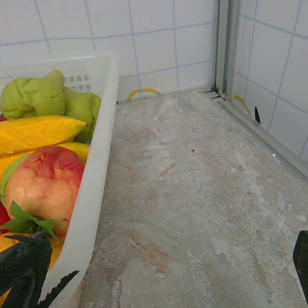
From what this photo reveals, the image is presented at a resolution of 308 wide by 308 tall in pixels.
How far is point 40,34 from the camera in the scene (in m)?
0.406

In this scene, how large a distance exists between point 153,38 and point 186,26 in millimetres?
66

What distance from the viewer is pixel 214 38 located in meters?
0.476

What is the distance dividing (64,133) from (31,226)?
0.118 m

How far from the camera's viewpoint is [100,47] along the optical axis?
438mm

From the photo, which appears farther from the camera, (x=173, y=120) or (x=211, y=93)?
(x=211, y=93)

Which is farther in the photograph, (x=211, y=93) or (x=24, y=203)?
(x=211, y=93)

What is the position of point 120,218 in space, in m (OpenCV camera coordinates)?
(-0.033, 0.064, 0.250)

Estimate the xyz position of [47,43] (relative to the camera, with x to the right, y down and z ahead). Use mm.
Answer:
(-172, -179, 415)

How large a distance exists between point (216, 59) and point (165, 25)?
0.122 meters

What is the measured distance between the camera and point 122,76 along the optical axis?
1.566 ft

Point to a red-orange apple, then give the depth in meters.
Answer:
[43,179], 0.165 meters

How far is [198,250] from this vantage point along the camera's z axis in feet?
0.706

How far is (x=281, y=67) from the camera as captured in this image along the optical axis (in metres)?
0.366

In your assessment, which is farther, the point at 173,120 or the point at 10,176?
the point at 173,120

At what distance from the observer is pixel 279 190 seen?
0.260 metres

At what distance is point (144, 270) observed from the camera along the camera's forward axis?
0.206 meters

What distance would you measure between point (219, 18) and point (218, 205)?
13.99 inches
